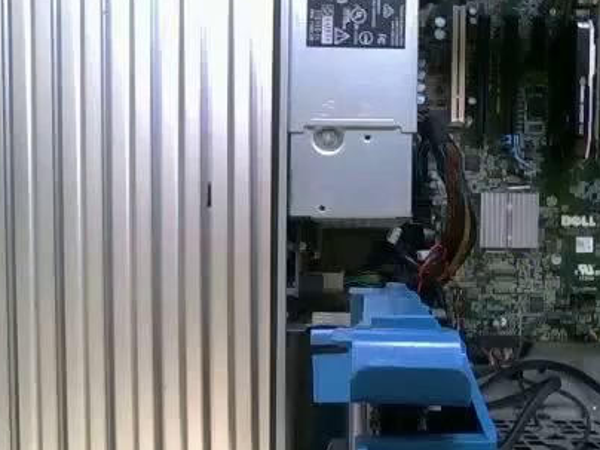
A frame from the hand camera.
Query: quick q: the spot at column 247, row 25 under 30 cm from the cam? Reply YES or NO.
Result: NO.
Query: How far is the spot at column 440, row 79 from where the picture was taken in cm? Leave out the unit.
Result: 44.3
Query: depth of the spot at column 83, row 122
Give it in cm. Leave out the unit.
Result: 48.8
